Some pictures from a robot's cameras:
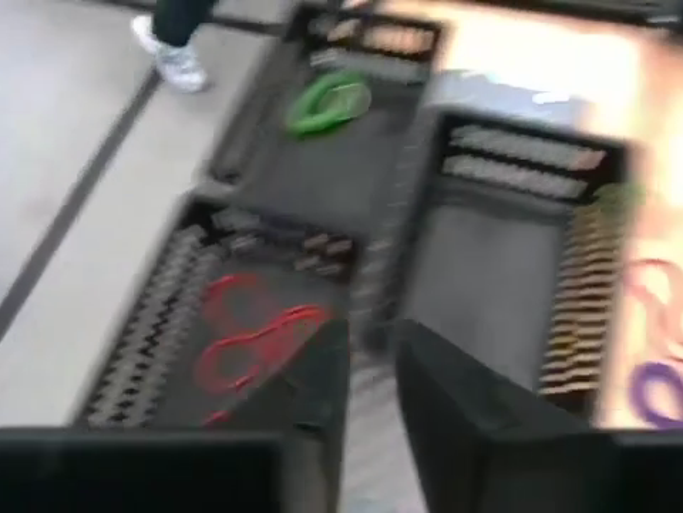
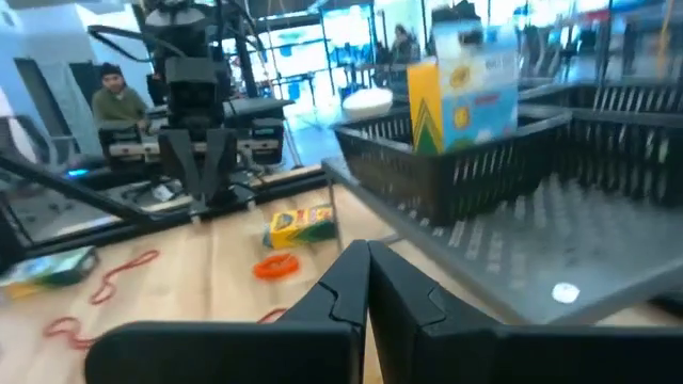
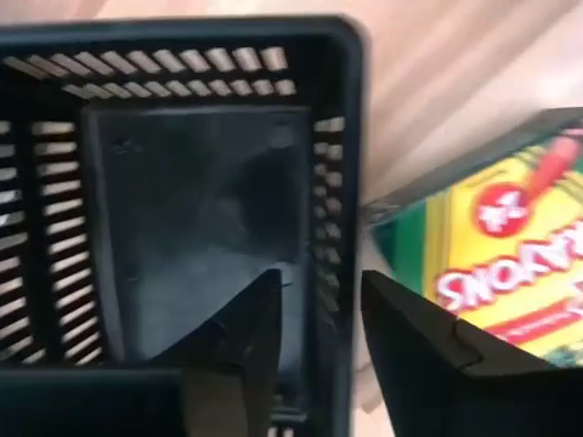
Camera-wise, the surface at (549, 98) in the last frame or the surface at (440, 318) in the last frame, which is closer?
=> surface at (440, 318) in the last frame
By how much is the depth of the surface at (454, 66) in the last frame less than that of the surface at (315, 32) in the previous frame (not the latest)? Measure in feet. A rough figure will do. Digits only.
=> 13
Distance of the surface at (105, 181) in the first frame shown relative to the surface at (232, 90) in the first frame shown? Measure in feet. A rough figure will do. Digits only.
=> 2
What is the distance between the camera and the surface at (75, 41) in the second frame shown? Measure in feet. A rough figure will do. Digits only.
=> 11
